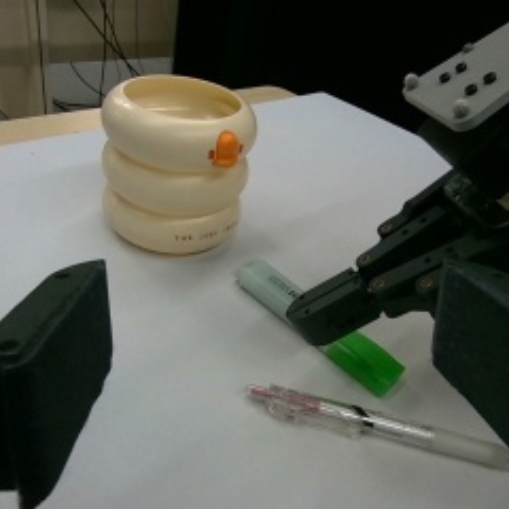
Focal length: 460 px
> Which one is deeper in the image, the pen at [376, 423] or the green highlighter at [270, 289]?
green highlighter
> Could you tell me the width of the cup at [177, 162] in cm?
9
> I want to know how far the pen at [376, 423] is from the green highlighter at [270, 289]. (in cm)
10
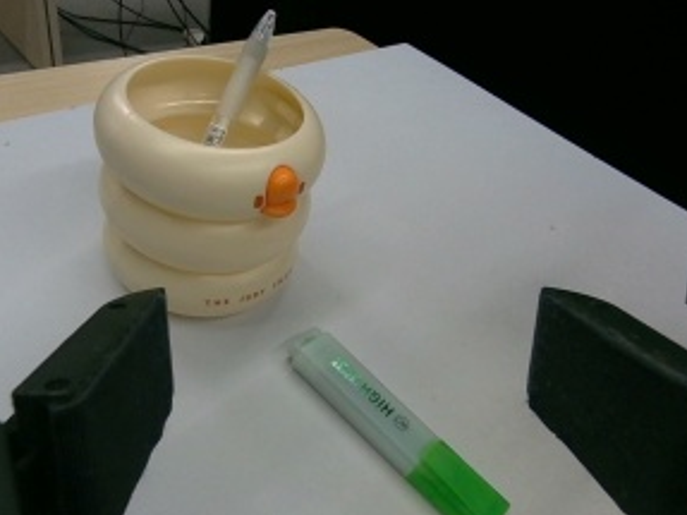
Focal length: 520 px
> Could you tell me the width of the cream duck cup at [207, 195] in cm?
10
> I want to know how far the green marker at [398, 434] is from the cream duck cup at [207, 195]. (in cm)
13
